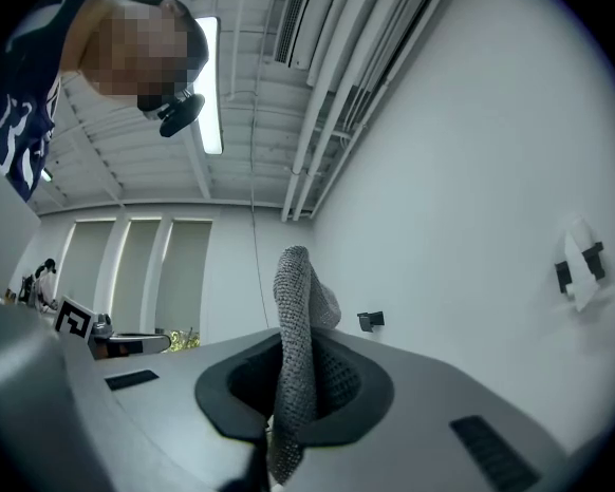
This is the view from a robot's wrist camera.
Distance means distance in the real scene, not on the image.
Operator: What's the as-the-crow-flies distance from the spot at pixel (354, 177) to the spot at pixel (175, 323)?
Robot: Around 3.03 m
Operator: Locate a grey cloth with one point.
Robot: (294, 325)
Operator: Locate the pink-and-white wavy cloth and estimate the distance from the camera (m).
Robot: Pink-and-white wavy cloth not visible
